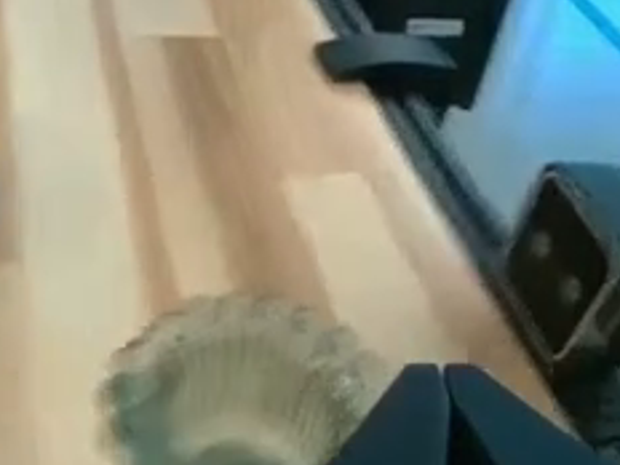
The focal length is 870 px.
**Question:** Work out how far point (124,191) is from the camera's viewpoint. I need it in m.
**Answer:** 0.305m

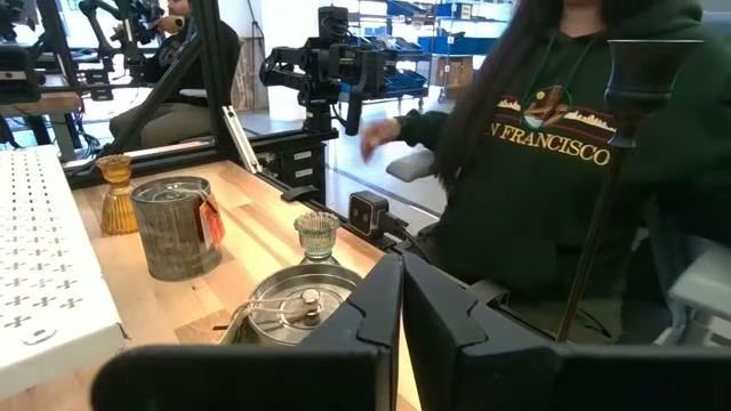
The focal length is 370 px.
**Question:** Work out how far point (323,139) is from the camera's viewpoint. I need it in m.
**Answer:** 0.926m

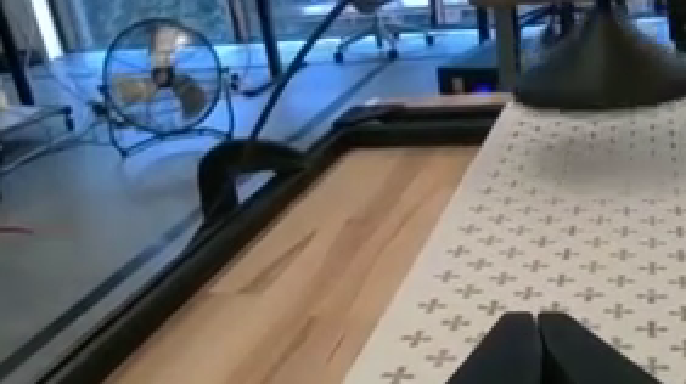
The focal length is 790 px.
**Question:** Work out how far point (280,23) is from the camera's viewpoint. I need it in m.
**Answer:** 5.751m

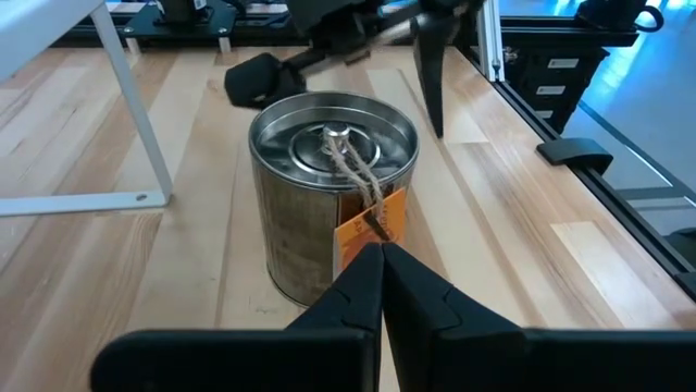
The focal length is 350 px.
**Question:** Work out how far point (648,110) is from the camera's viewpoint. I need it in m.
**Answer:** 2.239m

